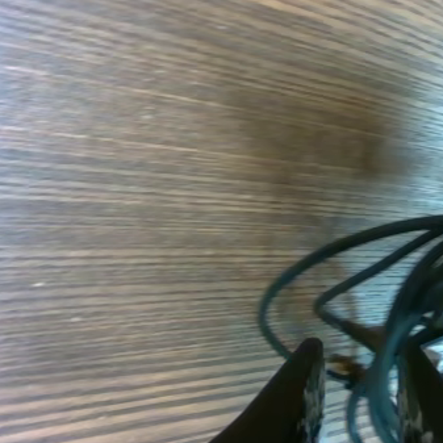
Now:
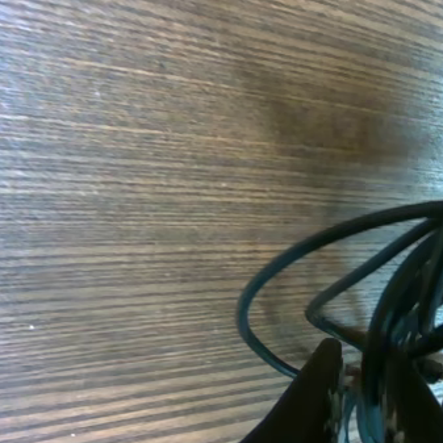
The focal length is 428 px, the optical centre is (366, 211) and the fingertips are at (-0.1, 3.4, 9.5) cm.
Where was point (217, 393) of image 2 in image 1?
[229, 382]
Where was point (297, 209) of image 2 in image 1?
[307, 219]
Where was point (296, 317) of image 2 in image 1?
[302, 315]
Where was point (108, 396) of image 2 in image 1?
[135, 383]
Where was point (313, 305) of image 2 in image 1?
[317, 305]
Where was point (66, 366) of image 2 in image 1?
[101, 354]
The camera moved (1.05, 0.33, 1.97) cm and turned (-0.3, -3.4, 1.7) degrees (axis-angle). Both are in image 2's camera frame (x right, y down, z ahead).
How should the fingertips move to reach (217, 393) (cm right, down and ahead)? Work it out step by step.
Same point in image 1: (229, 382)
Lens distortion: small
With the camera's turn undone = (229, 382) rotated by (0.3, 3.4, -1.7) degrees = (262, 380)
Shift in x = 262 - 217 = 45 px
Pixels from centre = 262 - 366 = -104 px
Depth = (focal length × move right - pixels from centre × move ahead) / shift = (428 × 1.05 - (-104) × 1.97) / 45 = (449.4 - (-204.88)) / 45 = 654.28 / 45 = 14.5 cm
Right of the camera = (x - centre x) × depth / focal length = (217 - 366) × 14.5 / 428 = -5.0 cm
Down from the camera = (y - centre y) × depth / focal length = (393 - 211) × 14.5 / 428 = 6.2 cm
Offset = (right, down, depth) - fingertips = (-5.0, 6.2, 14.5) - (-0.1, 3.4, 9.5) = (-4.9, 2.8, 5.0) cm
Between the fingers? no
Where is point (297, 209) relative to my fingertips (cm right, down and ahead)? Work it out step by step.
Same point in image 1: (307, 219)
Lens distortion: small
With the camera's turn undone = (307, 219) rotated by (0.3, 3.4, -1.7) degrees = (333, 218)
Shift in x = 333 - 297 = 36 px
Pixels from centre = 333 - 366 = -33 px
Depth = (focal length × move right - pixels from centre × move ahead) / shift = (428 × 1.05 - (-33) × 1.97) / 36 = (449.4 - (-65.01)) / 36 = 514.41 / 36 = 14.3 cm
Right of the camera = (x - centre x) × depth / focal length = (297 - 366) × 14.3 / 428 = -2.3 cm
Down from the camera = (y - centre y) × depth / focal length = (209 - 211) × 14.3 / 428 = -0.1 cm
Offset = (right, down, depth) - fingertips = (-2.3, -0.1, 14.3) - (-0.1, 3.4, 9.5) = (-2.2, -3.5, 4.8) cm
Between the fingers? no
